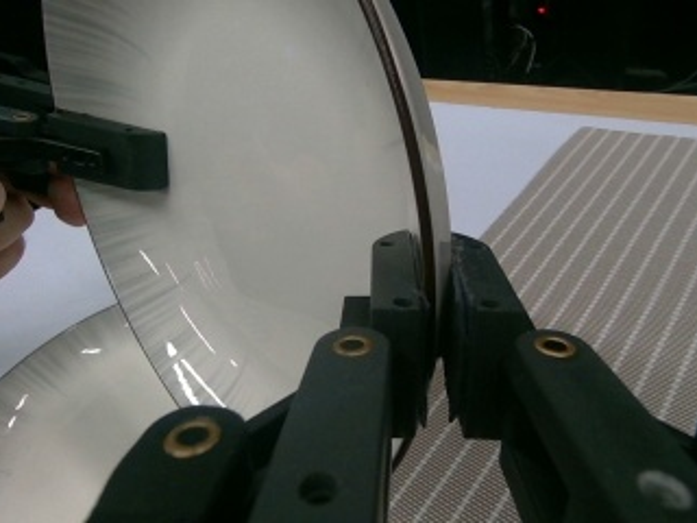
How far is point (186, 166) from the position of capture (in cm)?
18.5

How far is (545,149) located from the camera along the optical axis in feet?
1.23

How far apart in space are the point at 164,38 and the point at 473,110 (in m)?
0.36

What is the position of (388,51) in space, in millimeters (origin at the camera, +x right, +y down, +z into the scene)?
(7, -37, 83)

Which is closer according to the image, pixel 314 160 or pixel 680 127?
pixel 314 160

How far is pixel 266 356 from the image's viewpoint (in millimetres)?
177

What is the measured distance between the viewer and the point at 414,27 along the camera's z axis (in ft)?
4.78

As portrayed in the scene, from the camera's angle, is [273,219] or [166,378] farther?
[166,378]

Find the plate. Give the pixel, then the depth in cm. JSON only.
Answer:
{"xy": [255, 173], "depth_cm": 16.7}

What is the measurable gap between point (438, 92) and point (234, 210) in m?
0.42

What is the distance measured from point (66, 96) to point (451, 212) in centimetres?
24.6

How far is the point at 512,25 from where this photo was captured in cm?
170.2

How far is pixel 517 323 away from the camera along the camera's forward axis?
75 millimetres

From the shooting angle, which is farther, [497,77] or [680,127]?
[497,77]

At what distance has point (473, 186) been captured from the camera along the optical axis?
1.198ft

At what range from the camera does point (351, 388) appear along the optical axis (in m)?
0.06

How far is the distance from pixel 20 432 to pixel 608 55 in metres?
1.74

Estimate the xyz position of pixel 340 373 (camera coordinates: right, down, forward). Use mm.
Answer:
(-1, 16, 66)
